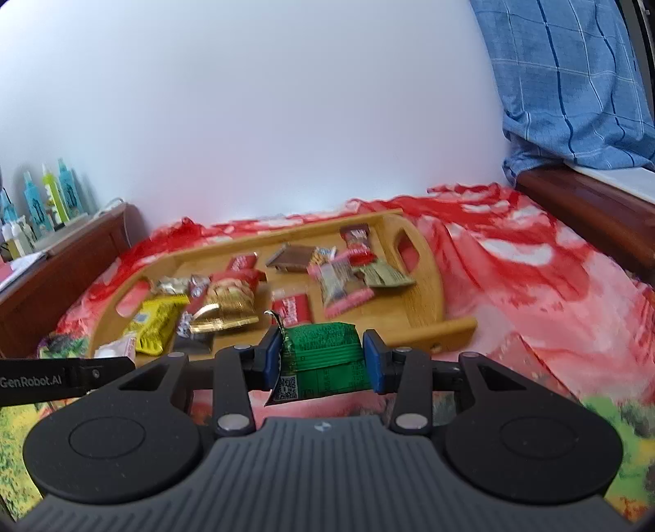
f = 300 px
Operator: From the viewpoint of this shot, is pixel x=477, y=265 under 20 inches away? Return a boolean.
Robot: True
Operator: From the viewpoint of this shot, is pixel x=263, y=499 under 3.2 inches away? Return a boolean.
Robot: True
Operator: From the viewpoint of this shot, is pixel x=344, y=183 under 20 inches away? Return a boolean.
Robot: False
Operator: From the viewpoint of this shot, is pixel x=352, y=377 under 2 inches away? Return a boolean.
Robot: False
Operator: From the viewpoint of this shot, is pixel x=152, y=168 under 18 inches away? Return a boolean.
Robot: False
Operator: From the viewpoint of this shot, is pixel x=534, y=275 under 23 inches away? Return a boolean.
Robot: True
